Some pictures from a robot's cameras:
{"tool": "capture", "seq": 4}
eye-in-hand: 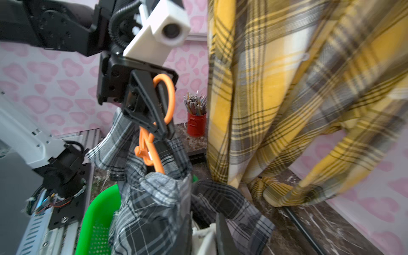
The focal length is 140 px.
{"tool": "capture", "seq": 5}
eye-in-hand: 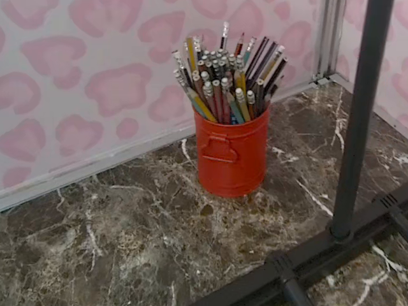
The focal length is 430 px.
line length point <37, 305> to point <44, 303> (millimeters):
6
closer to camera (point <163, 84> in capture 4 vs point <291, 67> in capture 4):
point <163, 84> in capture 4
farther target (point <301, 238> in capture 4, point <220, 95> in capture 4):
point <301, 238> in capture 4
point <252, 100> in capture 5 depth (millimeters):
476
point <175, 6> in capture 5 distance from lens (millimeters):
630
